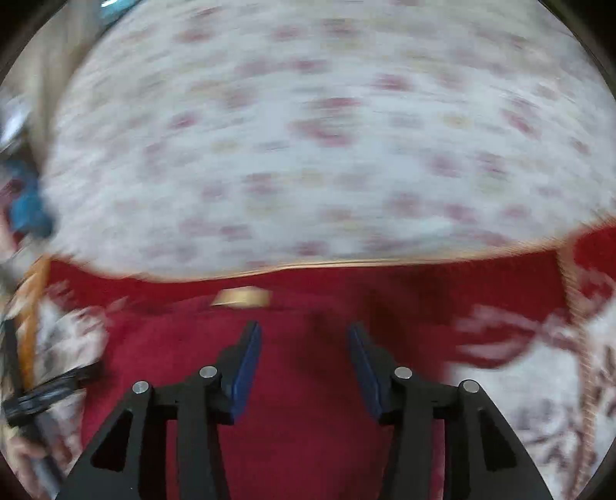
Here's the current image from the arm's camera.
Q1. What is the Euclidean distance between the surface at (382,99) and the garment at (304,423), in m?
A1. 0.309 m.

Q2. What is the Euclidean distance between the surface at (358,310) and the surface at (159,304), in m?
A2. 0.282 m.

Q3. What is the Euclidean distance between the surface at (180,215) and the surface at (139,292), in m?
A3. 0.170 m.

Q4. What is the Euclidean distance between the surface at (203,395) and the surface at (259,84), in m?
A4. 0.290 m.

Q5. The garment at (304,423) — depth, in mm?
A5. 145 mm.

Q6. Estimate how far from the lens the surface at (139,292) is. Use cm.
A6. 33.6 cm.

